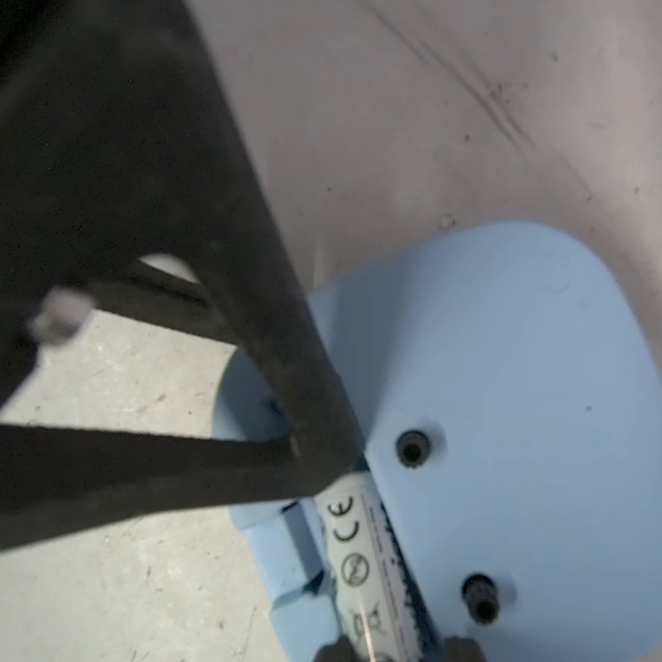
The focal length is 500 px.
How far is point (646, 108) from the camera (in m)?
0.133
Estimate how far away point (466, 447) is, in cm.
9.7
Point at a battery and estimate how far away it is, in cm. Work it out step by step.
Location: (380, 615)
Opposite edges: (343, 629), (420, 614)
Apparent size = √((420 − 343)² + (629 − 614)²) = 78 px
True size ≈ 1.5 cm
Depth = focal length × true size / apparent size = 500 × 1.5 / 78 = 9.6 cm
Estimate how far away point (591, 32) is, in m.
0.133
